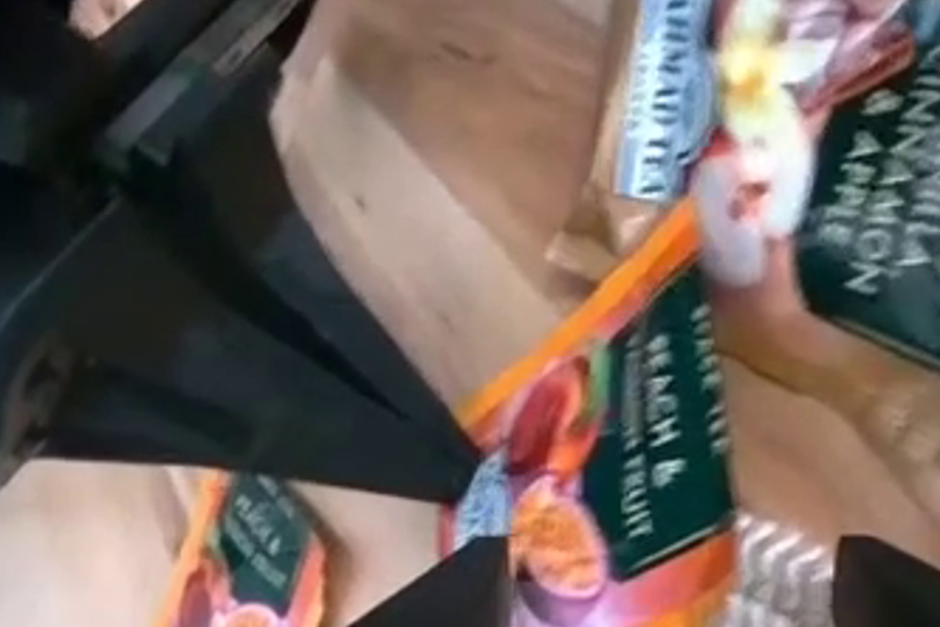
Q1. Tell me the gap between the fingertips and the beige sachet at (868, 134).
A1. Approximately 6.3 centimeters.

